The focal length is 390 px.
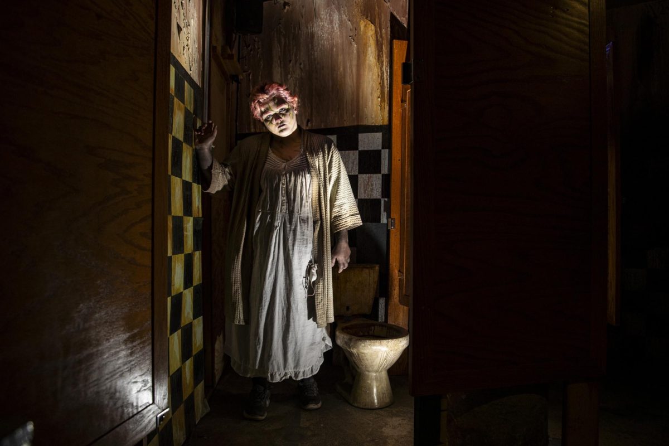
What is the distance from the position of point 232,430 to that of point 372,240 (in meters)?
1.49

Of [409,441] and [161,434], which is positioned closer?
[161,434]

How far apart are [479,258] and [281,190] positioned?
1245mm

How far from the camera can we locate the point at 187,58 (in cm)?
173

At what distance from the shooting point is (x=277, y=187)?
2072 millimetres

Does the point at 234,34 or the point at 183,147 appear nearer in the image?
the point at 183,147

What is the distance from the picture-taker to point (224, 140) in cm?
257

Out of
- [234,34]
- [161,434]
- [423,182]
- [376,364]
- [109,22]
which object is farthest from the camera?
[234,34]

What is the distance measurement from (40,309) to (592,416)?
4.91 feet

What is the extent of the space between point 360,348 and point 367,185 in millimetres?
1204

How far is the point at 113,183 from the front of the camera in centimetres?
77

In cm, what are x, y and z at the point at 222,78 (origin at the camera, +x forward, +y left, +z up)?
(250, 72, 93)

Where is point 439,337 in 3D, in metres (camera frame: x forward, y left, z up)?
(1.03, -0.28, -0.30)

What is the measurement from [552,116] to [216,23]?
1.96m

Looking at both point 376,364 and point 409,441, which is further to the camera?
point 376,364

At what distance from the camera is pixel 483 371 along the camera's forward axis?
107cm

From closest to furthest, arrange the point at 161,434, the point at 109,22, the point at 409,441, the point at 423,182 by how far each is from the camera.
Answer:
the point at 109,22 < the point at 423,182 < the point at 161,434 < the point at 409,441

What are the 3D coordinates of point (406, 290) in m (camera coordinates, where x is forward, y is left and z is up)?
(2.22, -0.41, -0.38)

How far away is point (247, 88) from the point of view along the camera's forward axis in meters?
2.90

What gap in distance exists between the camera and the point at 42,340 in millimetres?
610

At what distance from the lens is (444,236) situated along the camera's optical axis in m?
1.03

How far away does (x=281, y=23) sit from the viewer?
288 cm

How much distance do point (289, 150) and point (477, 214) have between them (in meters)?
1.36
